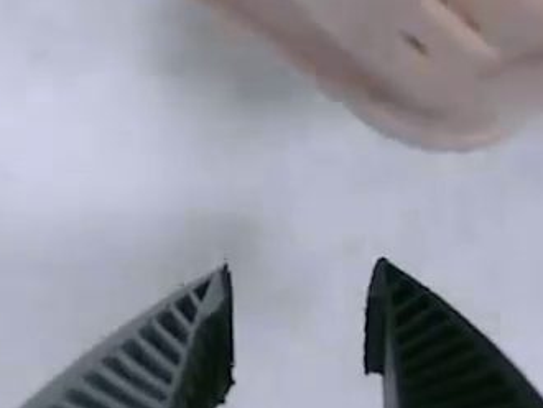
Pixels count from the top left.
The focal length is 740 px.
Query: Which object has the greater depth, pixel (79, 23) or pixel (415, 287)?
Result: pixel (79, 23)
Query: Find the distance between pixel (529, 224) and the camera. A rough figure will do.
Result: 162 millimetres
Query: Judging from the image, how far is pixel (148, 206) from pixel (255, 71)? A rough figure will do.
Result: 39 millimetres
